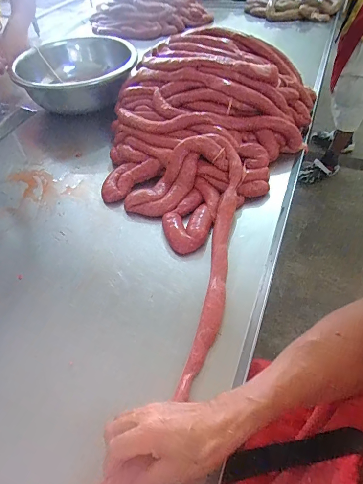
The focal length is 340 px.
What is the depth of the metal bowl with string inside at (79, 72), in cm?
94.5
